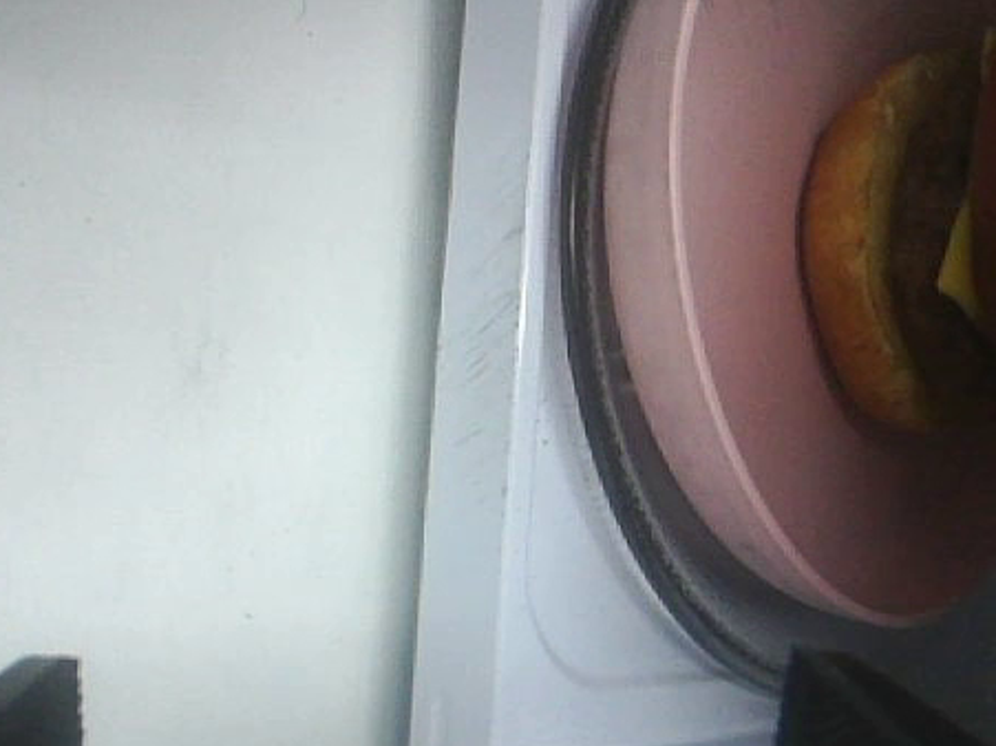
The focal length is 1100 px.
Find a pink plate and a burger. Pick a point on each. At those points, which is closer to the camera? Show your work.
Pink plate: pixel (875, 524), depth ≈ 30.4 cm
Burger: pixel (968, 224), depth ≈ 27.3 cm
Depths: 27.3 < 30.4
Closer to the camera: burger
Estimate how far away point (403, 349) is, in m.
0.286
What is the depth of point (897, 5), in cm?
32.8
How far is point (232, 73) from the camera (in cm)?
25.6
